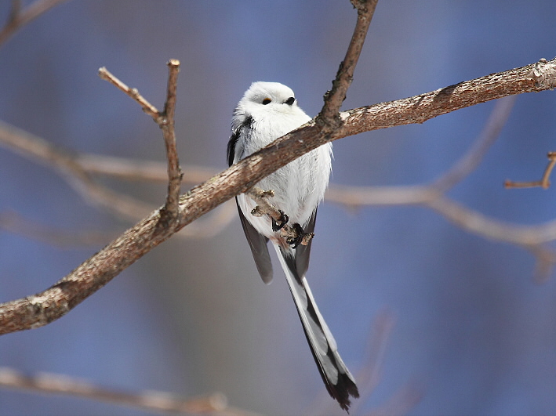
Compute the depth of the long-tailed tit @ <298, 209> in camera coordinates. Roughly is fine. 34 centimetres
